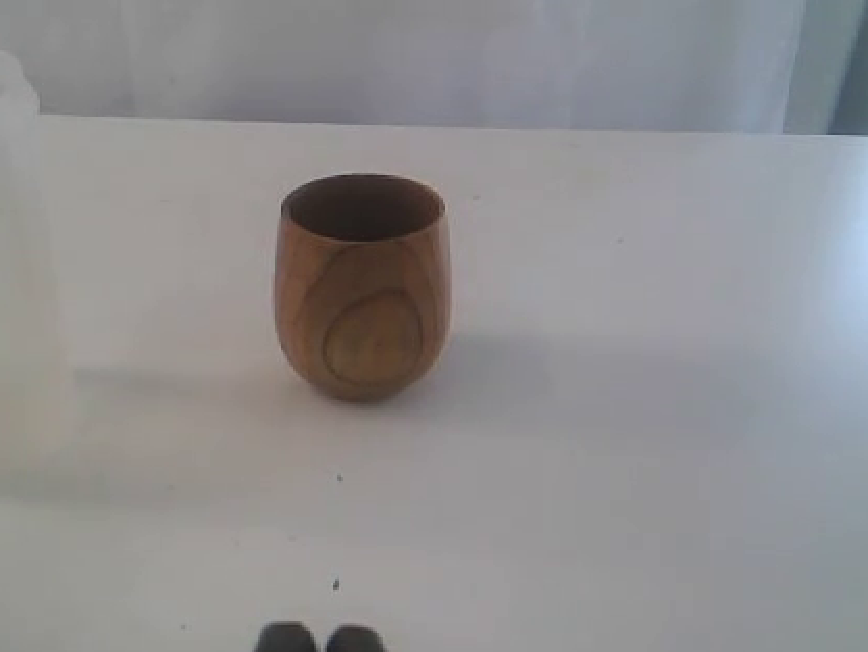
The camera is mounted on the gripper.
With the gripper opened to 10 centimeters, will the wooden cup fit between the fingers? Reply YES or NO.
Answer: YES.
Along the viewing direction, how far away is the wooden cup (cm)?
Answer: Roughly 43.3 centimeters.
